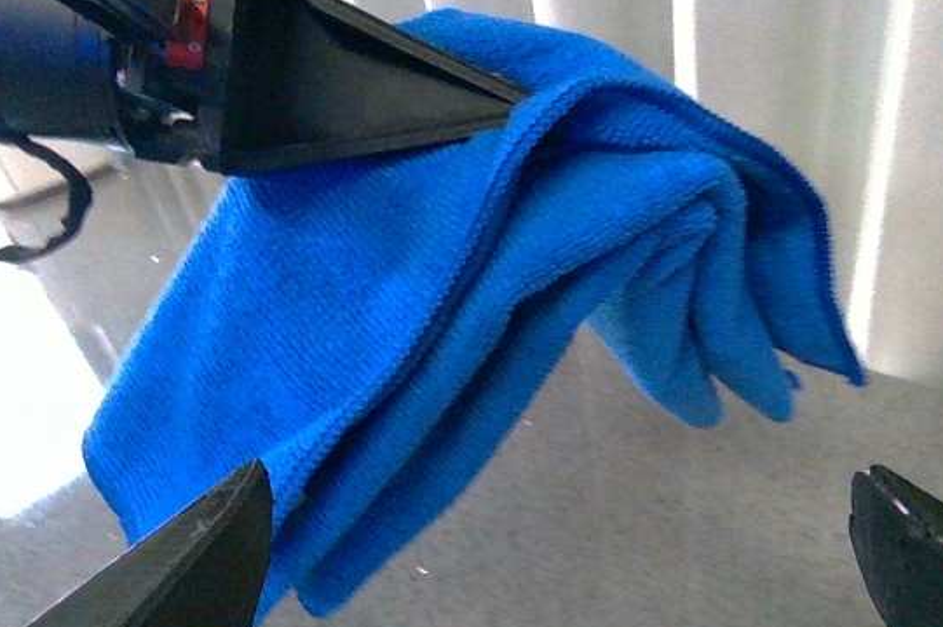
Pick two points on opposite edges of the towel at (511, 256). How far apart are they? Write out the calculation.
Actual size ≈ 19.6 cm
Edge pixels: (85, 438), (768, 147)
Size in pixels = √((768 − 85)² + (438 − 147)²) = 742 px
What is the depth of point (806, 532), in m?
0.449
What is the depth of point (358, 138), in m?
0.165
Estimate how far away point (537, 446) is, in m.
0.572
